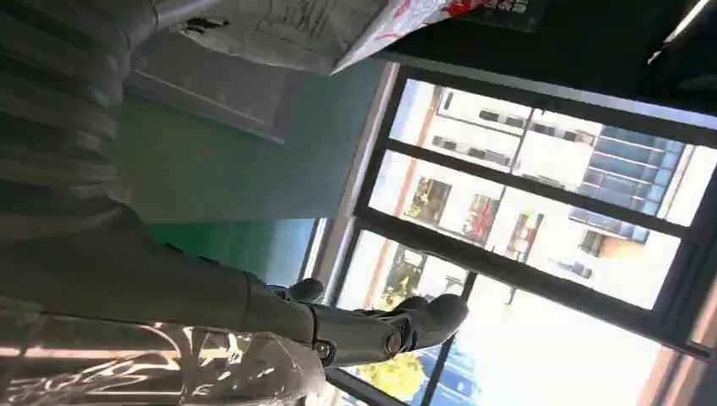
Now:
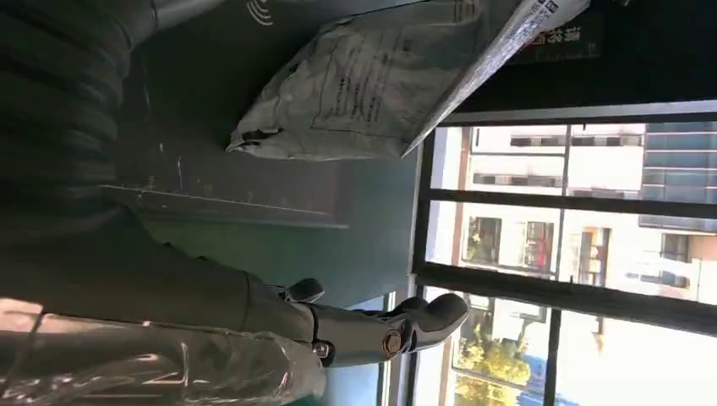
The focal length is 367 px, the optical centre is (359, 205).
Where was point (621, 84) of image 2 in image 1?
[545, 62]
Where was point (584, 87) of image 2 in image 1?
[516, 57]
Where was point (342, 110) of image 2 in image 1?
[289, 19]
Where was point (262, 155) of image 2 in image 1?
[204, 44]
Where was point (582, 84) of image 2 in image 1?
[515, 54]
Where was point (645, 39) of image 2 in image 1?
[576, 26]
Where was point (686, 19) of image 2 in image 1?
[611, 16]
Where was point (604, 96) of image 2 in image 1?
[530, 69]
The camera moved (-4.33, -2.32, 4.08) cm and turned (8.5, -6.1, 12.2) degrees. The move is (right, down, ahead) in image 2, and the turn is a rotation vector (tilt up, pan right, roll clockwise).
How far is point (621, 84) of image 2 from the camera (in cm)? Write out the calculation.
In image 1: (545, 62)
Lens distortion: small
Corrected for the turn = (545, 62) rotated by (-8.5, 6.1, -12.2) degrees = (555, 76)
Parallax in x = 555 - 621 = -66 px
Pixels from centre = 555 - 359 = 196 px
Depth = (focal length * move right - pixels from centre * move ahead) / parallax = (367 * (-4.33) - 196 * 4.08) / (-66) = (-1589.11 - 799.68) / (-66) = -2388.79 / (-66) = 36.2 cm
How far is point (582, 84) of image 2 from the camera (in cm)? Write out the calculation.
In image 1: (515, 54)
Lens distortion: small
Corrected for the turn = (515, 54) rotated by (-8.5, 6.1, -12.2) degrees = (523, 76)
Parallax in x = 523 - 582 = -59 px
Pixels from centre = 523 - 359 = 164 px
Depth = (focal length * move right - pixels from centre * move ahead) / parallax = (367 * (-4.33) - 164 * 4.08) / (-59) = (-1589.11 - 669.12) / (-59) = -2258.23 / (-59) = 38.3 cm
